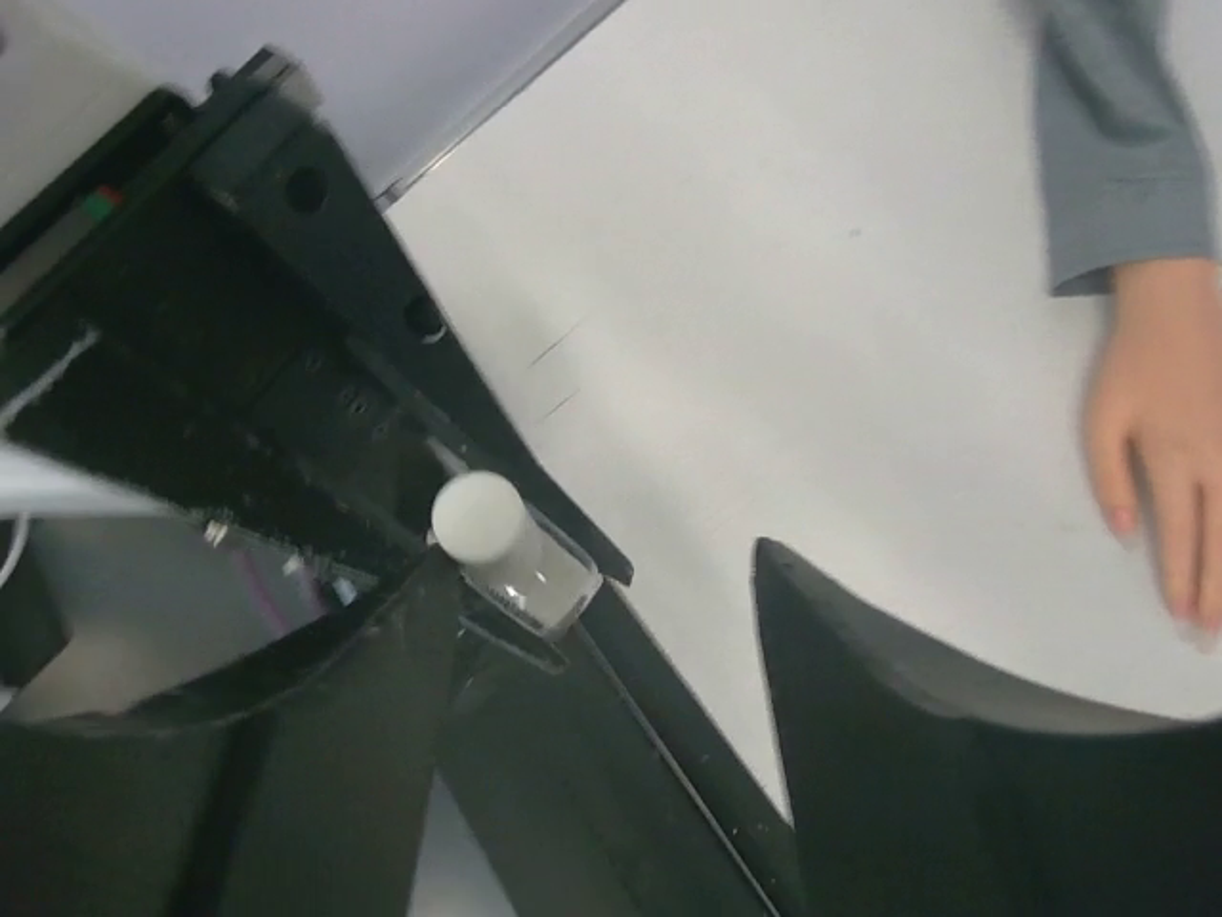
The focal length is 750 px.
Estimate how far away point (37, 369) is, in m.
0.11
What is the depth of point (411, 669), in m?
0.11
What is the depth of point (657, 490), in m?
0.49
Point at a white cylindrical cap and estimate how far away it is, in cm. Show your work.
Pixel: (482, 516)
Opposite edges: (458, 476), (499, 559)
Size in the image = √((499 − 458)² + (559 − 476)²) = 93 px
Actual size ≈ 1.6 cm
Depth = focal length × actual size / size in the image = 750 × 1.6 / 93 = 12.9 cm
